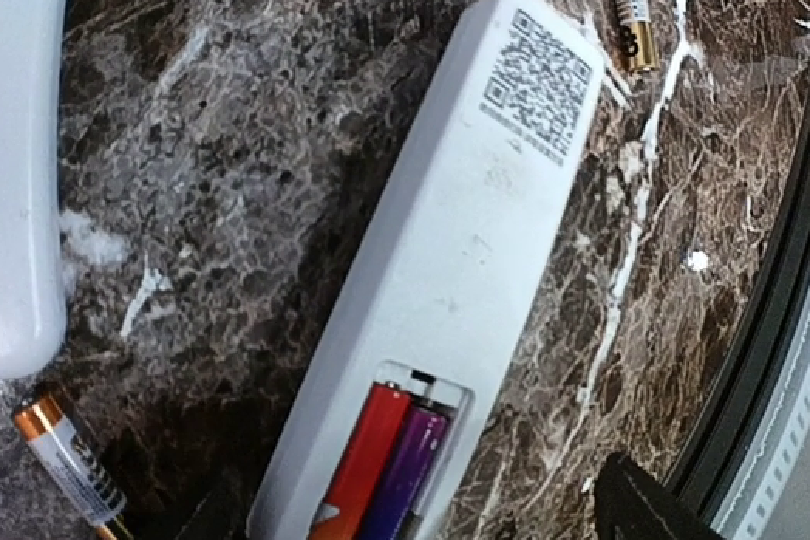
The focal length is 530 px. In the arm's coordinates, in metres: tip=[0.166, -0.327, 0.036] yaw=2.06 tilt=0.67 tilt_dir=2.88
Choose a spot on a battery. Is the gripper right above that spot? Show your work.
Battery: pixel (637, 44)
Going straight down, the gripper lands at: (417, 484)
Error right in the picture: about 0.088 m
Error up in the picture: about 0.107 m
Picture right, in the arm's axes = (cos(yaw), sin(yaw)) = (cos(2.06), sin(2.06)) = (-0.470, 0.883)
Picture up, in the arm's axes = (-sin(yaw), cos(yaw)) = (-0.883, -0.470)
Move = error right * picture right + error up * picture up = 0.088 * (-0.470, 0.883) + 0.107 * (-0.883, -0.470) = (-0.136, 0.027) m
Target = tip + move = (0.166, -0.327) + (-0.136, 0.027) = (0.030, -0.300) m
Length of the move = sqrt((-0.136)^2 + 0.027^2) = 0.139 m
Lined up (within 0.02 m)? 0.139 >= 0.02, so no
